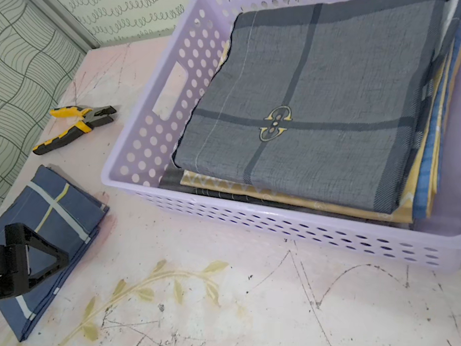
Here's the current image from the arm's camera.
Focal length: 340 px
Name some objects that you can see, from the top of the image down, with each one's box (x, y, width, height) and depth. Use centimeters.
1. yellow folded cloth: [181, 50, 272, 173]; 23.6 cm
2. yellow black pliers: [32, 106, 85, 49]; 53.7 cm

